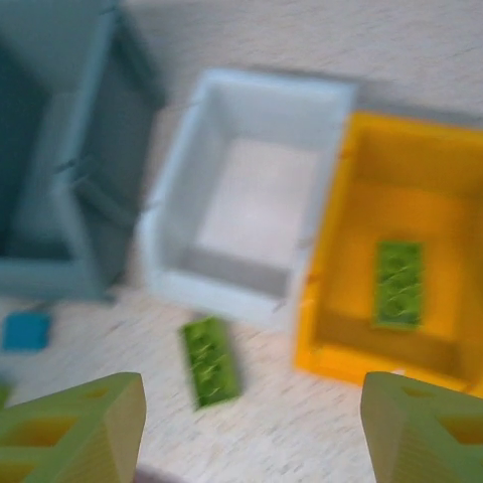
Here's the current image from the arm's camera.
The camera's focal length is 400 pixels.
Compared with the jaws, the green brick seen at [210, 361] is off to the left.
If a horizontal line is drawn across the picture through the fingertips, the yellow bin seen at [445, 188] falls above it.
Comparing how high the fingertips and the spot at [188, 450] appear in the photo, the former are higher.
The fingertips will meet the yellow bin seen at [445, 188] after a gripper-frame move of 156 mm to the right, 25 mm down and 233 mm forward.
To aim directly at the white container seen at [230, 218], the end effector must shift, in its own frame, down.
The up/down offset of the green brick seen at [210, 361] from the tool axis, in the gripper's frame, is 139 mm down.
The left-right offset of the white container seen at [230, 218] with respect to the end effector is 17 mm to the left.
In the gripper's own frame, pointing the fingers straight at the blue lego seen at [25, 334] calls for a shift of 188 mm to the left and 140 mm down.
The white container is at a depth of 351 mm.
